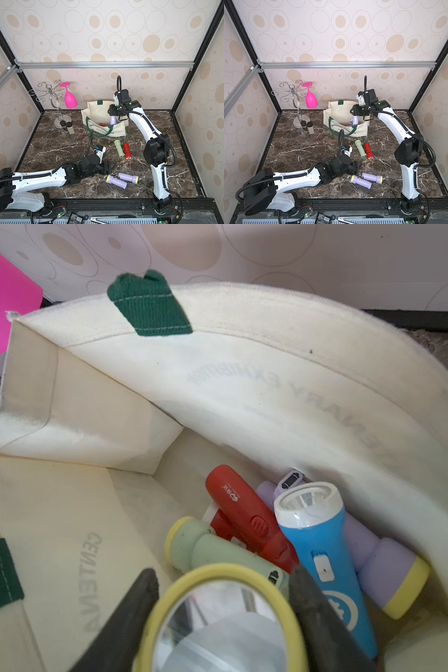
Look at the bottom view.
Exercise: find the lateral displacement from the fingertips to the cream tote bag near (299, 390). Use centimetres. Right 4.2 centimetres.
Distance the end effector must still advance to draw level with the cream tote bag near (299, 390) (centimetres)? 8.6 centimetres.
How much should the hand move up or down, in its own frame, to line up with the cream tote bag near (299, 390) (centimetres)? Up 3.7 centimetres.
